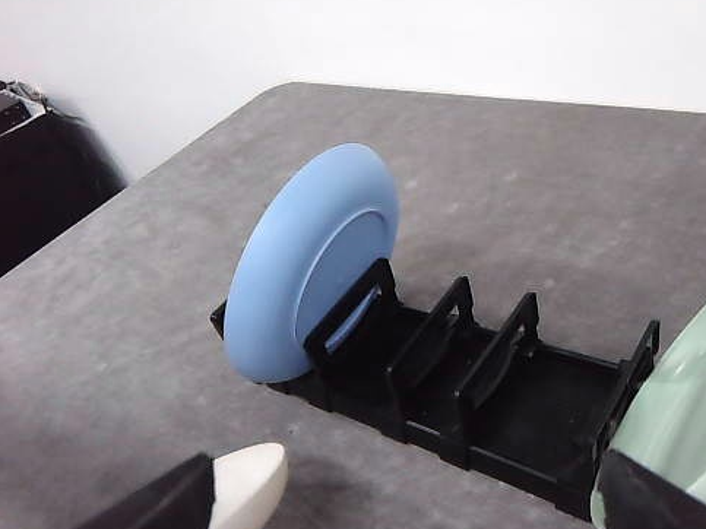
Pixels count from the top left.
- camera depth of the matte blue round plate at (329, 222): 44.5 cm
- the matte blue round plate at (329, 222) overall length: 18.2 cm
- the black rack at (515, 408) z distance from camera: 48.0 cm
